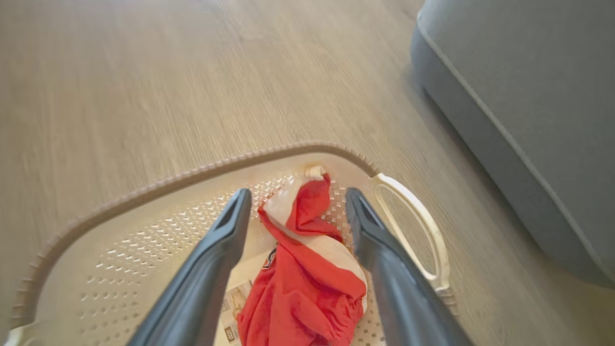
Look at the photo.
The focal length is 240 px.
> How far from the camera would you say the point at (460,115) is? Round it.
Approximately 43 cm.
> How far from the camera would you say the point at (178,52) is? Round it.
Approximately 42 cm.
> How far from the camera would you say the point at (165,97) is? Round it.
Approximately 38 cm.
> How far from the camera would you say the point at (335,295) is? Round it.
Approximately 26 cm.
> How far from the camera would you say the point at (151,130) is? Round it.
Approximately 36 cm.
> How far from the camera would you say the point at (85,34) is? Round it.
Approximately 39 cm.
